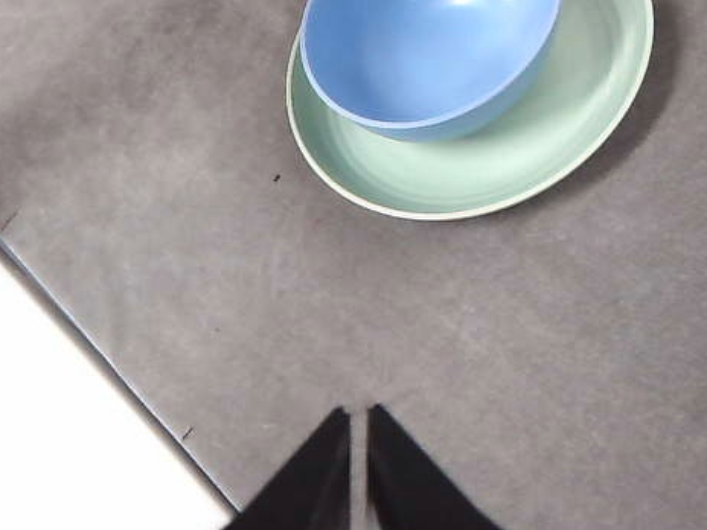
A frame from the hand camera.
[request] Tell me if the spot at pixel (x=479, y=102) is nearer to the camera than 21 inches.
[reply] yes
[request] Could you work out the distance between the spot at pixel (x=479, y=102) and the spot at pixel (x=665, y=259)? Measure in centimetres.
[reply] 11.5 centimetres
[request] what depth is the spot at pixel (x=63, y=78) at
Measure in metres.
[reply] 0.520 metres
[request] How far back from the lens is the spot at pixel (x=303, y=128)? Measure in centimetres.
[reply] 40.3 centimetres
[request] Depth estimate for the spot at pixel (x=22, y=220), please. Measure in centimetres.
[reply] 48.8 centimetres
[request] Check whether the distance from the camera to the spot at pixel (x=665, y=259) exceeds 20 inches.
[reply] no
